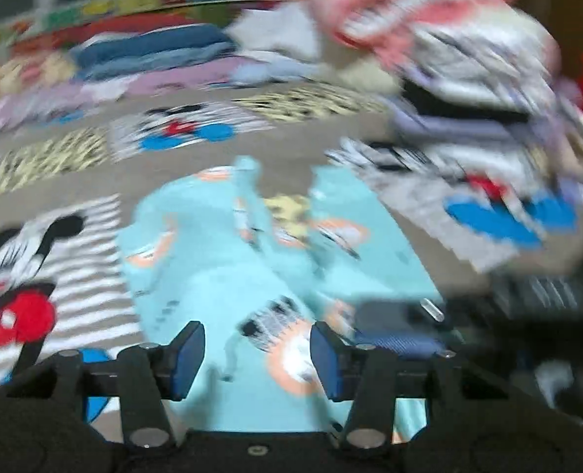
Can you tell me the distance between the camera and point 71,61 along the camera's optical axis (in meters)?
0.99

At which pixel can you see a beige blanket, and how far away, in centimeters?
(168, 170), 50.7 centimeters

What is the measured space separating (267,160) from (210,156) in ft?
0.30

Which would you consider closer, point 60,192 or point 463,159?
point 60,192

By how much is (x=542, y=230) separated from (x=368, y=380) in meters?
0.41

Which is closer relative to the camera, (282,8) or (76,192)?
(76,192)

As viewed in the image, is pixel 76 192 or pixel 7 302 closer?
pixel 7 302

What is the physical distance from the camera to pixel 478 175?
489 mm

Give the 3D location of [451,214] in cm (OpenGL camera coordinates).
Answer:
(18.7, 2.7, -40.1)

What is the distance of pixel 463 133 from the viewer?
1.738 feet

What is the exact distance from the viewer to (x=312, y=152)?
21.71 inches

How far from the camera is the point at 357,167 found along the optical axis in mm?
501

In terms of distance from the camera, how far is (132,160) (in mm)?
550

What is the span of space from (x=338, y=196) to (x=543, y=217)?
0.28m

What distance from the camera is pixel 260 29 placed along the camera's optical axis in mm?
1295

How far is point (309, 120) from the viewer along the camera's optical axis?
27.17 inches

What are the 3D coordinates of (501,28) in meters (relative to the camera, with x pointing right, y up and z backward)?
(0.367, 0.353, -0.477)

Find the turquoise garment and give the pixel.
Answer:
(217, 263)

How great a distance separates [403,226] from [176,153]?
0.38m
